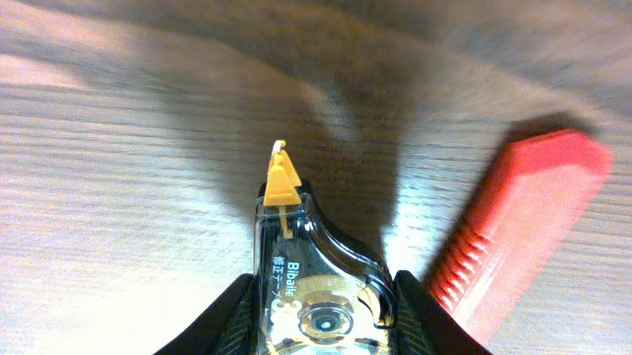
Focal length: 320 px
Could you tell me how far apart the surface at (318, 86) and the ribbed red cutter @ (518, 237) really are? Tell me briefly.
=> My estimate is 6.9 cm.
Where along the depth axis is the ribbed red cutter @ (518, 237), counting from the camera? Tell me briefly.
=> Maybe 8.9 cm.
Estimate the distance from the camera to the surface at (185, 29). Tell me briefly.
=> That's 7.2 cm.
